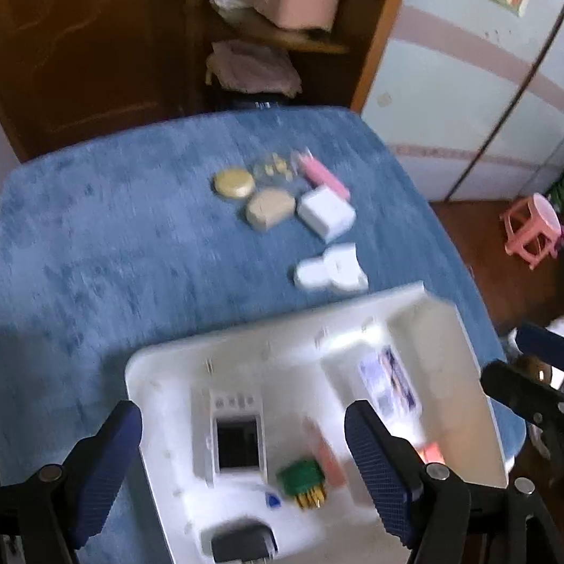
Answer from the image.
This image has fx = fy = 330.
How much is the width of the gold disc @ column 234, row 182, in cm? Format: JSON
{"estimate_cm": 5.6}
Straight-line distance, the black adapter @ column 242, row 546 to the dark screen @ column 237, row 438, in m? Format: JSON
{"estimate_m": 0.106}
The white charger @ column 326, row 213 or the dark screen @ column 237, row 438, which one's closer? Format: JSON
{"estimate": "dark screen"}
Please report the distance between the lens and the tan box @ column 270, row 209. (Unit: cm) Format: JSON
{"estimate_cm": 38.6}
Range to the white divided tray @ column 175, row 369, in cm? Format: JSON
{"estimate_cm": 29.7}
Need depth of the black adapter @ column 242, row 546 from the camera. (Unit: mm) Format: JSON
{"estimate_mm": 252}
